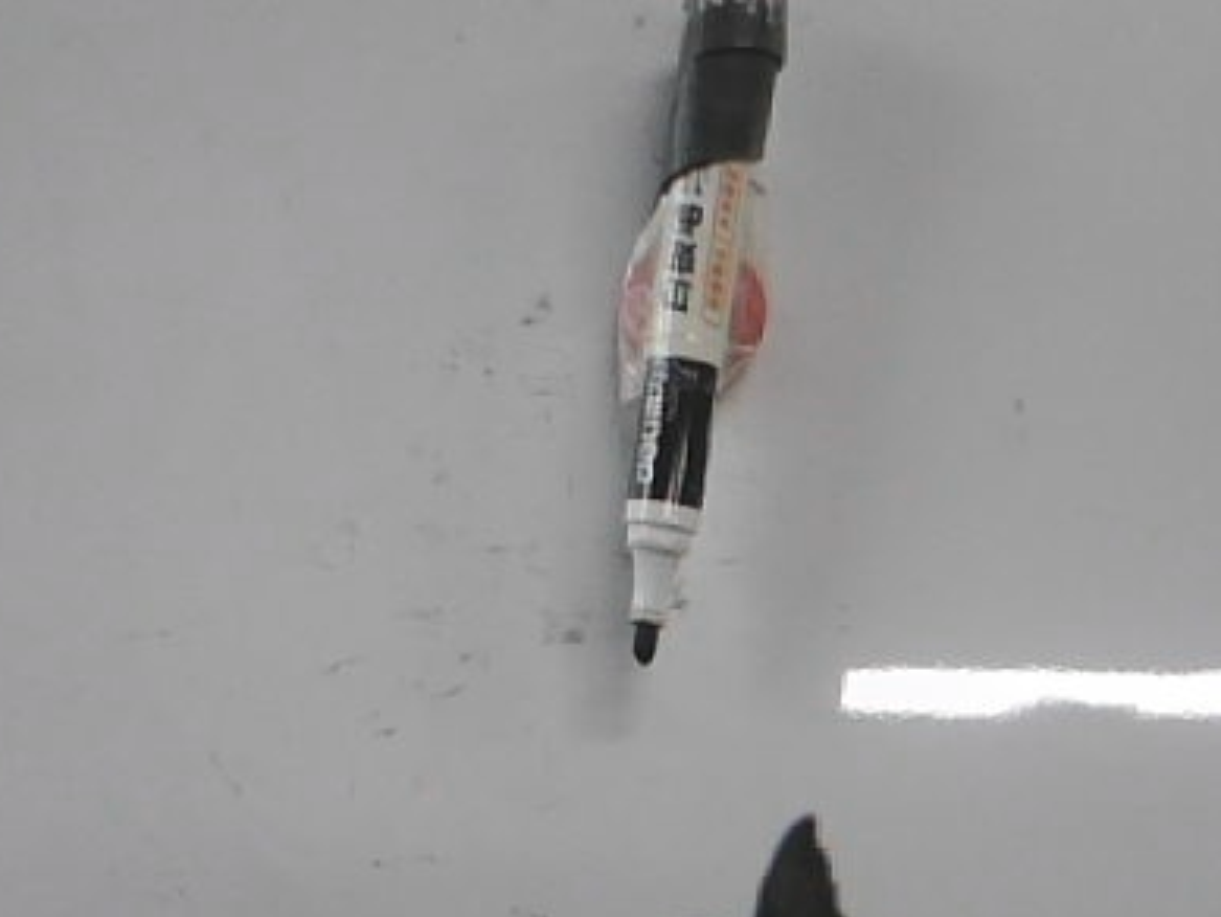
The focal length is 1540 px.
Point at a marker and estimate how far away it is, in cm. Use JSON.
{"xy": [688, 287], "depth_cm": 30.4}
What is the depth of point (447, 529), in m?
0.324
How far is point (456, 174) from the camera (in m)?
0.331
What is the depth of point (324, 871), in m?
0.318
